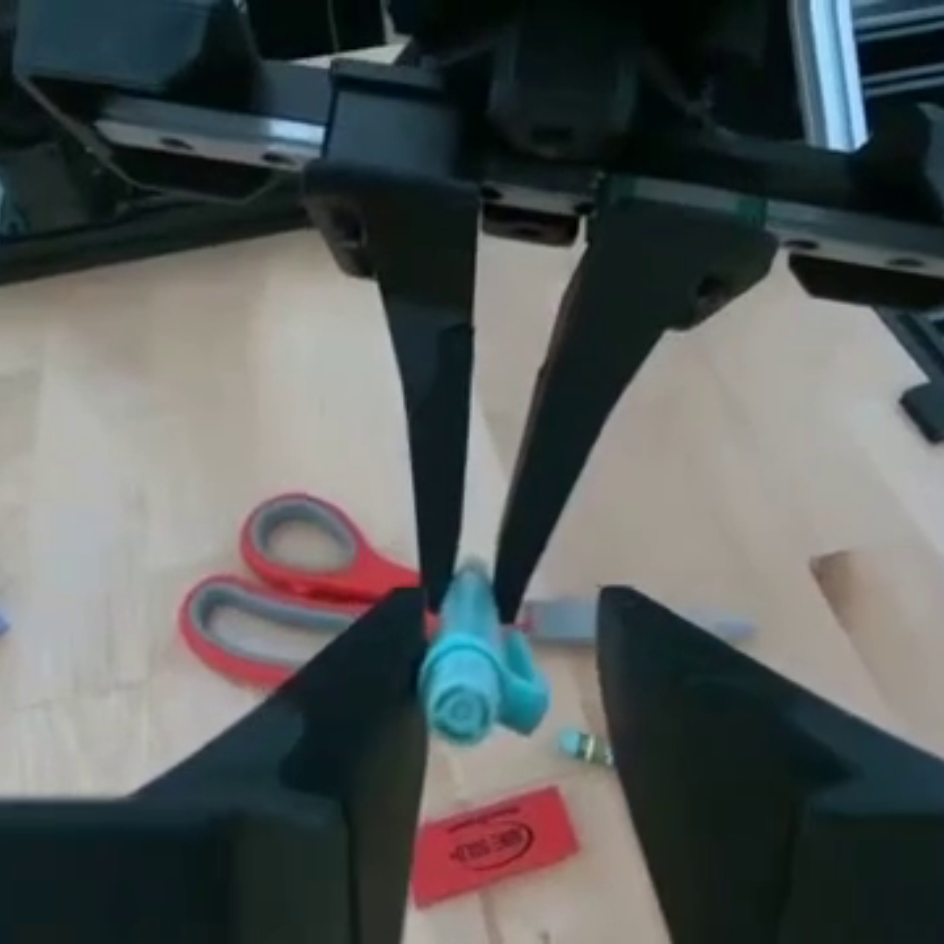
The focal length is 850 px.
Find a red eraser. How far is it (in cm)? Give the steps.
Pixel: (499, 840)
Opposite edges: (476, 809), (499, 878)
Size in the image = sqrt((499 - 476)^2 + (878 - 809)^2) = 73 px
Actual size ≈ 2.0 cm
Distance = focal length * actual size / size in the image = 850 * 2.0 / 73 = 23.3 cm
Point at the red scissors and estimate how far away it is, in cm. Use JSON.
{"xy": [308, 583], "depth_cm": 29.7}
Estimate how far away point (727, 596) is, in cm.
29.5
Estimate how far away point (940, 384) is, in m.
0.339
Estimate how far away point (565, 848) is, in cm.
24.3
